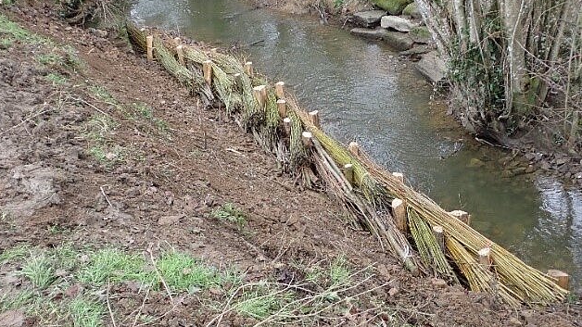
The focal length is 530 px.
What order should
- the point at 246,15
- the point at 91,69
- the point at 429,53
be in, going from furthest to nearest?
the point at 246,15
the point at 429,53
the point at 91,69

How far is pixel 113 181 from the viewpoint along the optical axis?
4255 millimetres

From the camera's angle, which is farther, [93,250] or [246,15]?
[246,15]

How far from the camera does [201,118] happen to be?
6.97 metres

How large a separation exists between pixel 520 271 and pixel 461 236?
1.67 ft

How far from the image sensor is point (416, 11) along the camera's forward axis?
11.1 meters

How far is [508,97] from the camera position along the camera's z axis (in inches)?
281

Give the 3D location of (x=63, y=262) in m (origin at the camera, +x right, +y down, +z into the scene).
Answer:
(-1.33, 0.58, 3.12)

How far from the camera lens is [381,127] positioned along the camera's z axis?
7880 mm

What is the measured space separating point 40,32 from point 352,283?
637 centimetres

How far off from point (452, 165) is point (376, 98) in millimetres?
2159

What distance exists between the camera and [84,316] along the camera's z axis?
108 inches

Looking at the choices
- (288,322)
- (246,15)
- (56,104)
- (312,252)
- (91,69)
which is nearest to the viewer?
(288,322)

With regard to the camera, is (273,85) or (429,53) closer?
(273,85)

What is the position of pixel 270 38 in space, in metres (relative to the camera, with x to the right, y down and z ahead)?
(-0.46, -2.78, 11.70)

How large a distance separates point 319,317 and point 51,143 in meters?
2.89

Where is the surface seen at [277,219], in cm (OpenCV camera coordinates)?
(-12, 48, 460)

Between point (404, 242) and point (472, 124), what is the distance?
3.79 m

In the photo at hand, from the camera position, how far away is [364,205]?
4790 mm

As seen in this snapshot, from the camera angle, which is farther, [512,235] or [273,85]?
[273,85]

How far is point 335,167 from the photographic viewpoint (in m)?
5.26

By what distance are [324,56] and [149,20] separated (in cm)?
492

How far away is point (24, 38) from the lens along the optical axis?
22.4ft
